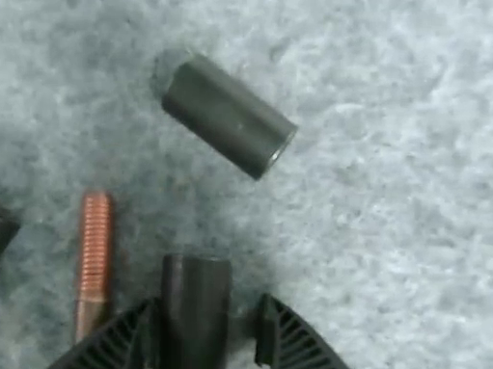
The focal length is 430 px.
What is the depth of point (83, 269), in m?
0.117
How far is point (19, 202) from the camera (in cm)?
12.6
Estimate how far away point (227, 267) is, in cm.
11.5
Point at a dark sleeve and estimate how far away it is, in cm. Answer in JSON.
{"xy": [194, 329], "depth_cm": 10.9}
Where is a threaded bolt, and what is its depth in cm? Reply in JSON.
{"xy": [95, 254], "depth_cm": 11.7}
